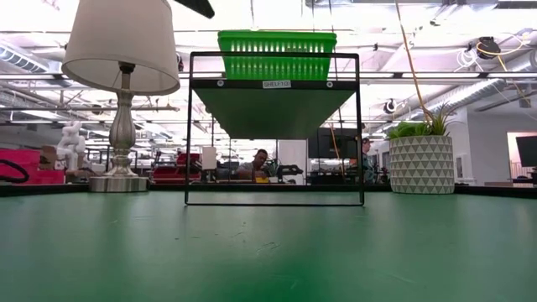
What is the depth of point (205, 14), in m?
0.371
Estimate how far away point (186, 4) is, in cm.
37.7
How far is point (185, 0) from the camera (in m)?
0.355
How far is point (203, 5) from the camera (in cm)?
36.5
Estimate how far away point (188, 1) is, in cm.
35.7
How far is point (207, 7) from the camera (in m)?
0.368
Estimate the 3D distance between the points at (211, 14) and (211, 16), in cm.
0.2
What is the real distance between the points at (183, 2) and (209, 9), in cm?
4.0
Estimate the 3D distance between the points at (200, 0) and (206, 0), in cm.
0.8
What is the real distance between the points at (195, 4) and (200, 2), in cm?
0.7
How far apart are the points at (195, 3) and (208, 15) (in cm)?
2.1
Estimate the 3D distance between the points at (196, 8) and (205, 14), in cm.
1.3
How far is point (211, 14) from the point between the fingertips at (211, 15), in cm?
0.8
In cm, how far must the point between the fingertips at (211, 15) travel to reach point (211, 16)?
0.8
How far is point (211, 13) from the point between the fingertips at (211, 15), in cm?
0.8
